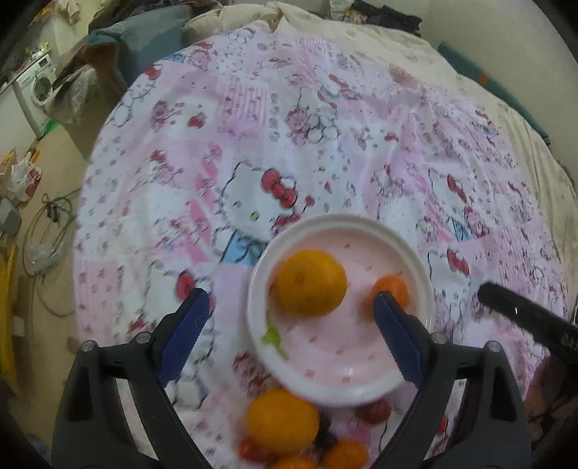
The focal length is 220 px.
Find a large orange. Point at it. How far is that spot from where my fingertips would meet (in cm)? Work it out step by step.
Where the fingertips would meet: at (290, 289), depth ~ 13.1 cm
Large orange: at (311, 280), depth ~ 17.8 cm
Forward = object depth - fingertip depth = 17.8 - 13.1 = 4.7 cm
Right of the fingertips ~ 1.8 cm
Down from the fingertips ~ 0.5 cm
Total distance = sqrt(forward**2 + right**2 + down**2) = sqrt(4.7**2 + 1.8**2 + 0.5**2) = 5.1 cm
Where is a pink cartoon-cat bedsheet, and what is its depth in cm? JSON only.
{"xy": [245, 134], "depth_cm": 29.4}
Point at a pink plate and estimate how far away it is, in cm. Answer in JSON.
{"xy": [338, 360], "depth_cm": 19.1}
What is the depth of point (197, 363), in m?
0.15
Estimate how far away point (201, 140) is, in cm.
26.6
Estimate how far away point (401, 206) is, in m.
0.28
